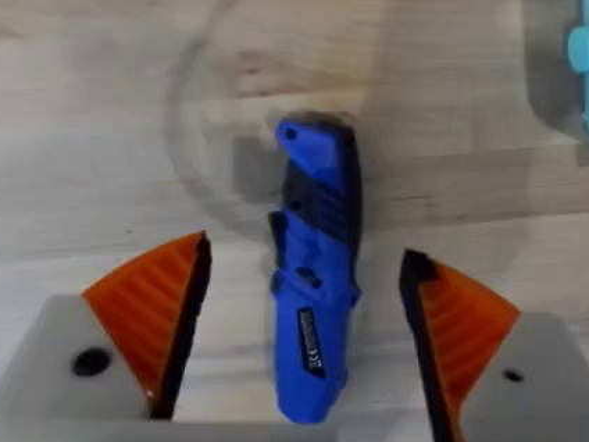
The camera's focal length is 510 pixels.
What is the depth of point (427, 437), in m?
0.387
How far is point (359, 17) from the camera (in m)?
0.283
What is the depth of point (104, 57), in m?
0.292
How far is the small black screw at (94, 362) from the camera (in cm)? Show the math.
Actual span ≈ 1.1 cm
Endpoints: (72, 362), (110, 362)
Apparent span = 110 − 72 = 38 px
Distance = focal length × actual span ÷ apparent span = 510 × 1.1 ÷ 38 = 14.8 cm
